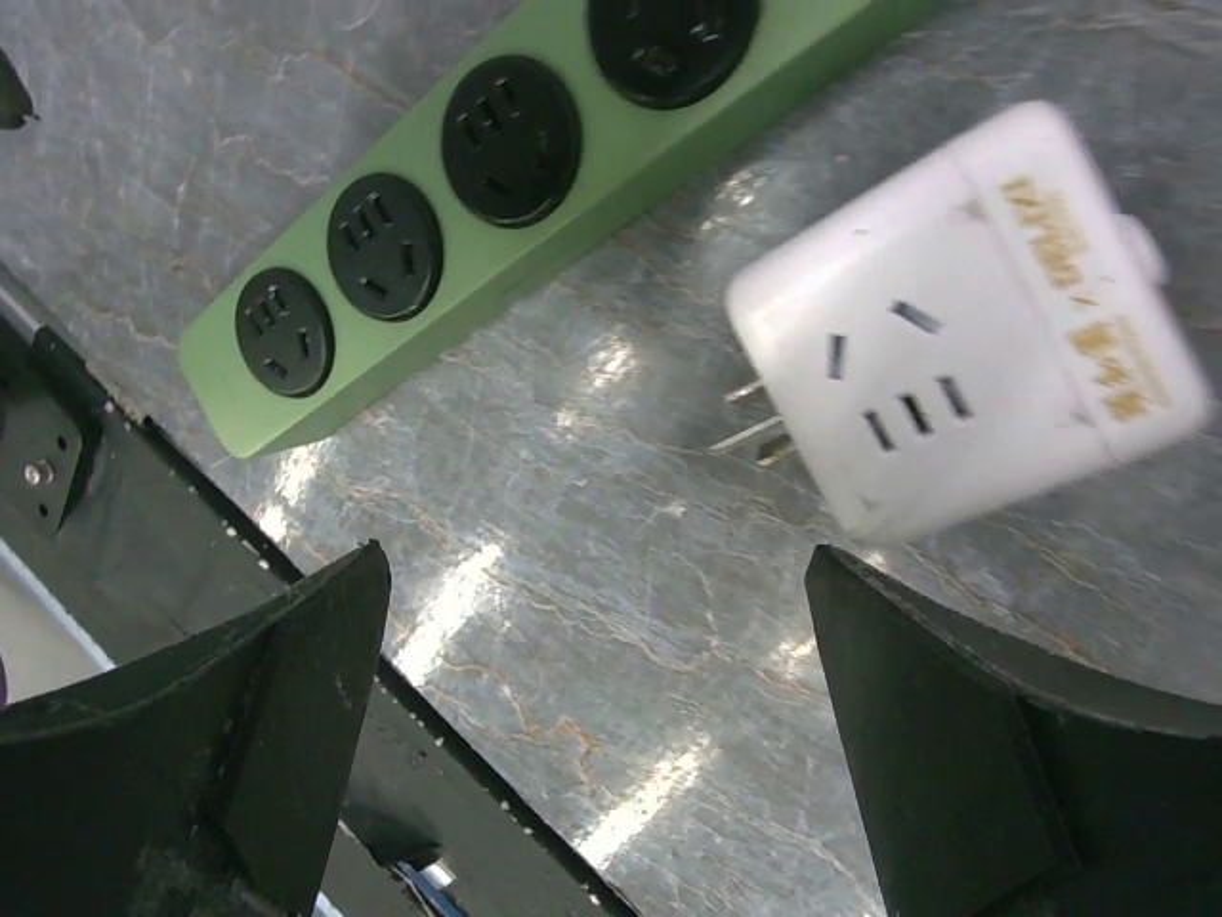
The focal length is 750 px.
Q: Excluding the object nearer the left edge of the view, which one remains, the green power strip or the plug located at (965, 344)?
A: the plug
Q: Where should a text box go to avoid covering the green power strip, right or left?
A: right
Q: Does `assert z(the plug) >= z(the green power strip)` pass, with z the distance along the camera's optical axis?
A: no
